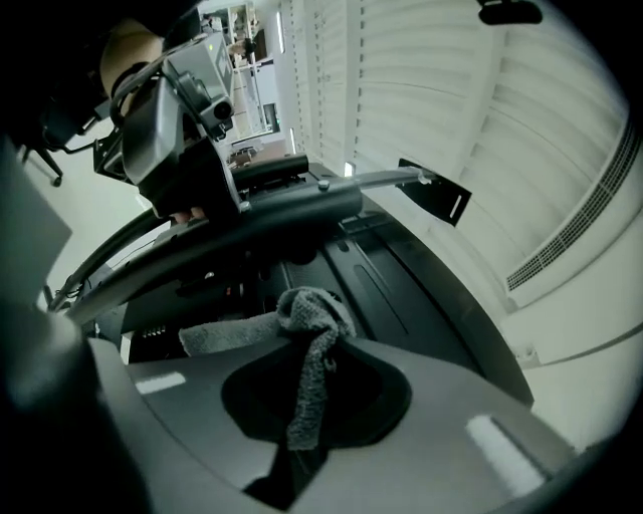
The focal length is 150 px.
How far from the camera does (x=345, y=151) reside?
7.327ft

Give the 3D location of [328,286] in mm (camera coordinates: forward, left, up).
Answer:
(141, -5, -28)

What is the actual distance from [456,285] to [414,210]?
1.697 m

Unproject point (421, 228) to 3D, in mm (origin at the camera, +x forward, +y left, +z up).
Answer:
(1507, -1105, 319)

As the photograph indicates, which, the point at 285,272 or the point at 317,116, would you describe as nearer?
the point at 285,272

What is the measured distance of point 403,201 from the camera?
1.718 m

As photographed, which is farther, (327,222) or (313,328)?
(327,222)

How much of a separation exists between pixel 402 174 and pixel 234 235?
14.07 inches

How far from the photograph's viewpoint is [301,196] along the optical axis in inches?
6.11

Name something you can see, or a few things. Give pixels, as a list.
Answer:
- grey cloth [312,372]

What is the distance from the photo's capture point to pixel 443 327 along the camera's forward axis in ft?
0.580

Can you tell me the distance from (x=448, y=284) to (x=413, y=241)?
4.87 inches

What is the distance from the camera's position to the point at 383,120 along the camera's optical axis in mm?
1433

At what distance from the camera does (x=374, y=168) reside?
199.0 cm

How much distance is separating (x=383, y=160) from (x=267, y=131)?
13.290ft

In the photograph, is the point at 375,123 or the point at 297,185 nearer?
the point at 297,185

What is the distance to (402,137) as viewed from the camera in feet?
4.327

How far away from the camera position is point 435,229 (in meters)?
1.404
